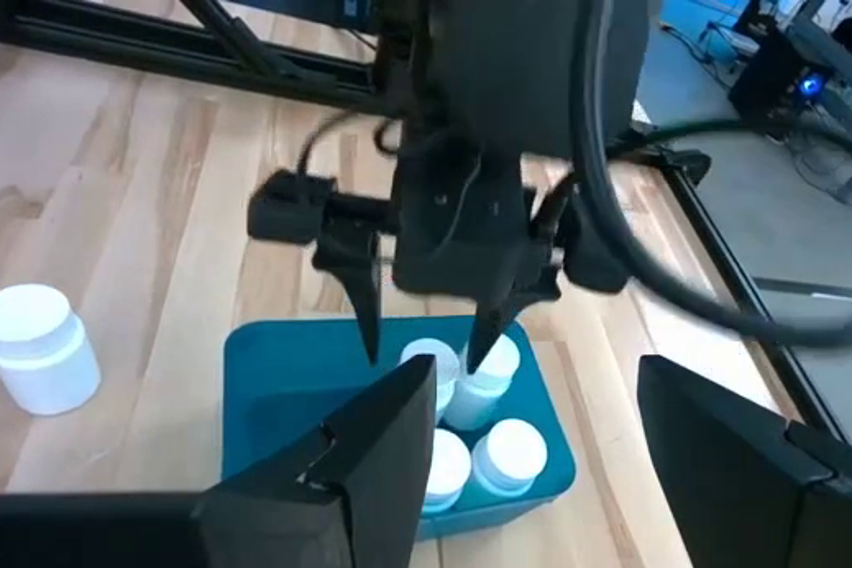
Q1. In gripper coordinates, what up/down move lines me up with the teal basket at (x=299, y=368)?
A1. down 0.11 m

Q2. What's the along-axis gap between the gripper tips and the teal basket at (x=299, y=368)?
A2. approx. 0.20 m

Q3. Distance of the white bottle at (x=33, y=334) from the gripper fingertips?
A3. approx. 0.28 m

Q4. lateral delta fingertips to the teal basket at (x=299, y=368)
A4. left 0.14 m

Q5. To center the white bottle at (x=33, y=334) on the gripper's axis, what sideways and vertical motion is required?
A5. left 0.24 m, down 0.05 m

